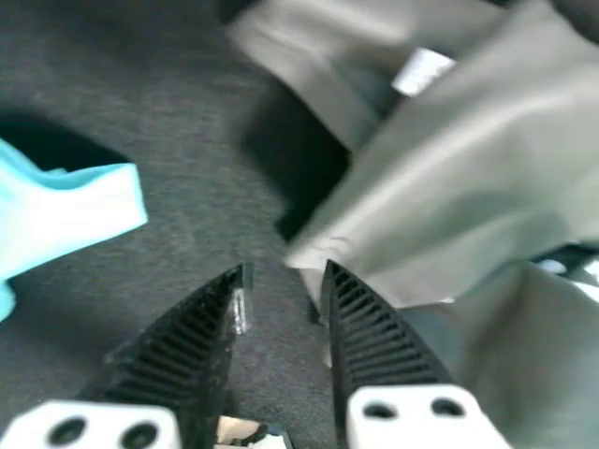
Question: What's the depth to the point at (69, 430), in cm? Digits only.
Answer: 7.1

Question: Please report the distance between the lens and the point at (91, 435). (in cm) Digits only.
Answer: 6.8

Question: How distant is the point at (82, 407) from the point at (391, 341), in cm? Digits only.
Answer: 6.1

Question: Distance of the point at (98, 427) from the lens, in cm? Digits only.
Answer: 6.9

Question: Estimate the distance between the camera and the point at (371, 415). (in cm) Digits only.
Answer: 7.7

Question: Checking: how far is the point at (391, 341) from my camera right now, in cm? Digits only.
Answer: 9.4

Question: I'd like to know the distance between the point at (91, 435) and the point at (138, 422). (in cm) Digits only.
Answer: 0.7

